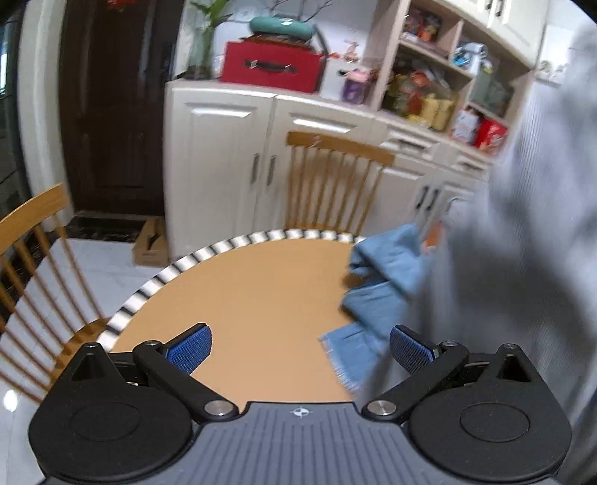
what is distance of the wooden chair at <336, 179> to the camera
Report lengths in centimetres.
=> About 119.8 cm from the camera.
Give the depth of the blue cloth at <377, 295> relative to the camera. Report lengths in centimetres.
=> 48.3 cm from the camera.
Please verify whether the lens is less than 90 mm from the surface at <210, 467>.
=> yes
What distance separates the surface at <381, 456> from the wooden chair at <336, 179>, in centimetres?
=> Around 122.4 cm.
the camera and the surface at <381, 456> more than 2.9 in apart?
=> no
